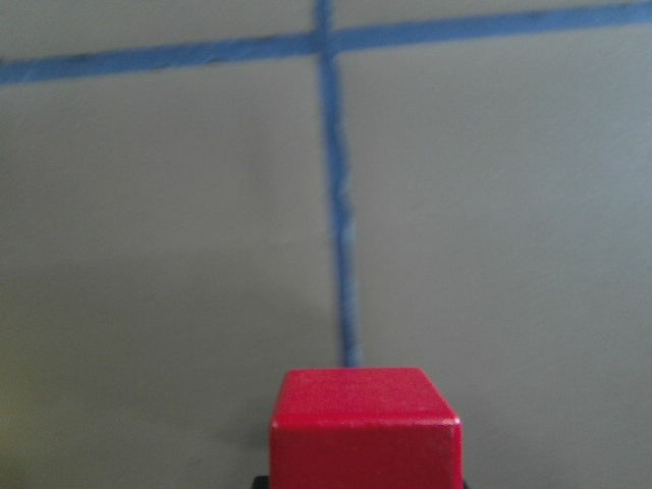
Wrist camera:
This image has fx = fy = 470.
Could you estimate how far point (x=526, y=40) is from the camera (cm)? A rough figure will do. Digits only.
21
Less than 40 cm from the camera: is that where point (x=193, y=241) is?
Yes
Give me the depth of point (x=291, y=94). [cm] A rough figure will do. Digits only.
20
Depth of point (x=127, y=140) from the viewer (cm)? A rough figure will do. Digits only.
20
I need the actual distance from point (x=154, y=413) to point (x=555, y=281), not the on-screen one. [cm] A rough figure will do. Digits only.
18
